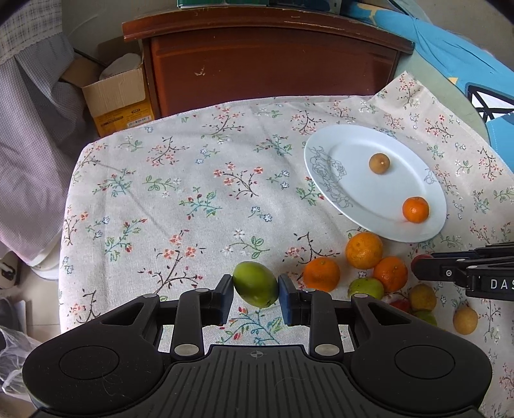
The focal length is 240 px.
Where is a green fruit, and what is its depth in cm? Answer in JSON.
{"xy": [255, 284], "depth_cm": 14.0}
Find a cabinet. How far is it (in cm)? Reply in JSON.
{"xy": [266, 64], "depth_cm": 30.2}
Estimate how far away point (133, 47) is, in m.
0.46
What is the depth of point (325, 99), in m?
0.38
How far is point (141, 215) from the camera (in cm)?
22.3
